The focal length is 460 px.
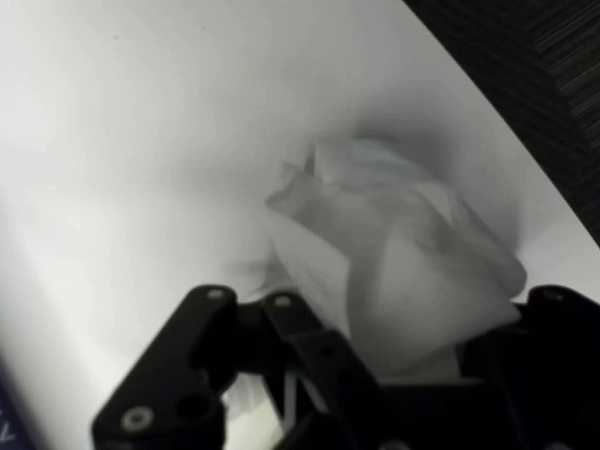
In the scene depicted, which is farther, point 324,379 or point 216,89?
point 216,89

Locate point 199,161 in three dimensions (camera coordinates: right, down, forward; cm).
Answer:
(-3.5, -2.2, 16.0)

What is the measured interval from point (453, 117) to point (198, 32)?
97 millimetres

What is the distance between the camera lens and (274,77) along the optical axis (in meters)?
0.161

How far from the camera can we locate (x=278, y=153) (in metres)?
0.164

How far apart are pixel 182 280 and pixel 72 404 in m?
0.060

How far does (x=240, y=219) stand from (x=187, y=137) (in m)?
0.034

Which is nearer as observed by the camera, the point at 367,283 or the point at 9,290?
the point at 367,283

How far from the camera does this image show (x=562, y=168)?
994 mm

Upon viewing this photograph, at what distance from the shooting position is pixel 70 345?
0.529 feet

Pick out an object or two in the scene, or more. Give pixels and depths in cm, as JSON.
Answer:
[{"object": "crumpled white napkin", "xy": [395, 263], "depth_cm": 12.9}]

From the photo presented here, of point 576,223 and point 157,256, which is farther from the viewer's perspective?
point 576,223

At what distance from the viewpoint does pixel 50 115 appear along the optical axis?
15.1 cm

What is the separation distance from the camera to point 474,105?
0.174 metres

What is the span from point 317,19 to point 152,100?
0.064 metres

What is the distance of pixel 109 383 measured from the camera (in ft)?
0.540

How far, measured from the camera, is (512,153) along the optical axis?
0.179 m

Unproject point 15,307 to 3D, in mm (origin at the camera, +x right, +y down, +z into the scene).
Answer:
(-100, 29, 157)
